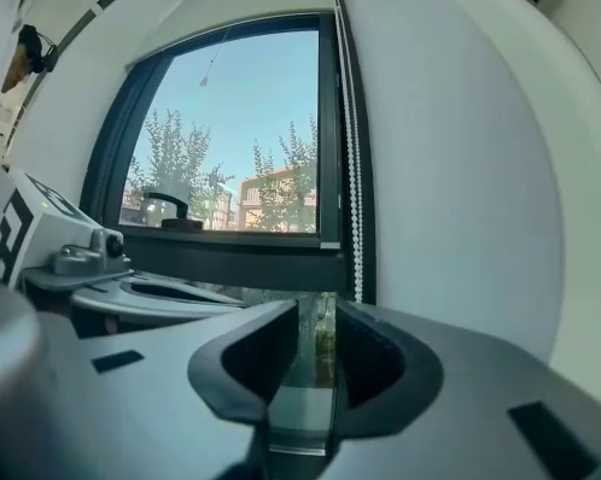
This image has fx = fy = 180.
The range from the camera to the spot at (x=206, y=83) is 357 mm.
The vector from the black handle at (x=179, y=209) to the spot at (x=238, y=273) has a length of 215 mm.
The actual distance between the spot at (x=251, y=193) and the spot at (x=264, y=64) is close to 344 mm.
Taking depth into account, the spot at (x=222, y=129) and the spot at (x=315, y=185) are 261 mm apart.
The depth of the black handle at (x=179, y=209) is 376 mm.
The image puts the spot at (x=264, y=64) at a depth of 334 mm.
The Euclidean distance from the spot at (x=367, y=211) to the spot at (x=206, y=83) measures 525 mm.
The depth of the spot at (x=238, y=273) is 323 mm.
